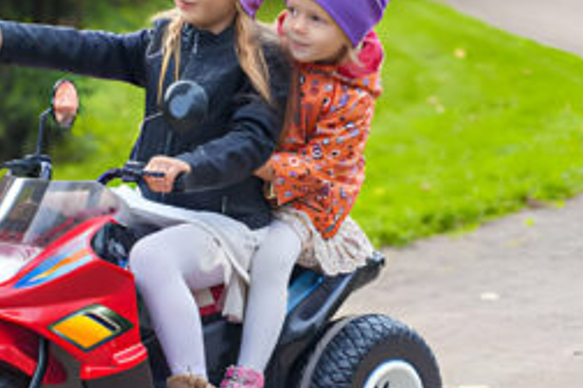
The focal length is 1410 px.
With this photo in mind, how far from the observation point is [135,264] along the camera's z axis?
12.3ft

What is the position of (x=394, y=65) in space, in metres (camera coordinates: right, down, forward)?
(1.13, -1.40, 15.41)

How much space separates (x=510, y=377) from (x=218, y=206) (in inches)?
77.2

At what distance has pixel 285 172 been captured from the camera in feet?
12.8

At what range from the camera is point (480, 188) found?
8723 mm

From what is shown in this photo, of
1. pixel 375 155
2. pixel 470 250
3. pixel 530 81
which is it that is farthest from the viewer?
pixel 530 81

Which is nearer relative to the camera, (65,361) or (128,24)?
(65,361)

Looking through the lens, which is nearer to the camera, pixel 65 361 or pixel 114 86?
pixel 65 361

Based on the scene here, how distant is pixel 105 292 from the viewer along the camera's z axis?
12.0ft

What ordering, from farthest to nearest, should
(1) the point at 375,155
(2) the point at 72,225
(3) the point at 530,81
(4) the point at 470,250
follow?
(3) the point at 530,81 → (1) the point at 375,155 → (4) the point at 470,250 → (2) the point at 72,225

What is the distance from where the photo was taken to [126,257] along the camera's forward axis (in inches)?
150

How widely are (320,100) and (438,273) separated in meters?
3.28

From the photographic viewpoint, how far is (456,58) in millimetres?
14859

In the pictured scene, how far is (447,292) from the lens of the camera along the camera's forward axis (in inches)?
267

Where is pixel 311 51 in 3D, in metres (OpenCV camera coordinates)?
(0.05, -0.39, 3.89)

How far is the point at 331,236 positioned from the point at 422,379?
21.9 inches

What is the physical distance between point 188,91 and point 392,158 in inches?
268

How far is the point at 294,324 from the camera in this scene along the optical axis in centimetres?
409

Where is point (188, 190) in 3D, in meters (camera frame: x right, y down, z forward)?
(-0.26, -0.01, 3.63)

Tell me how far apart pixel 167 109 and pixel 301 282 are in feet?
3.17

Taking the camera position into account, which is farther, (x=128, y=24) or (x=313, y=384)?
(x=128, y=24)

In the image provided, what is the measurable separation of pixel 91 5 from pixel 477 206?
3561 millimetres

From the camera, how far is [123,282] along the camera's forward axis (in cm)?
370
